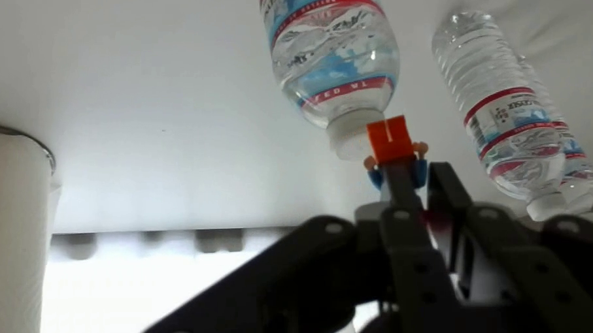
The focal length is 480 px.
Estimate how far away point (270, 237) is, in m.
0.761
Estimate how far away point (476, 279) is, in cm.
11.9
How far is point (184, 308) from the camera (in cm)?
9.2
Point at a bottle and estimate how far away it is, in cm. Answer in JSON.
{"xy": [327, 29], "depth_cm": 22.2}
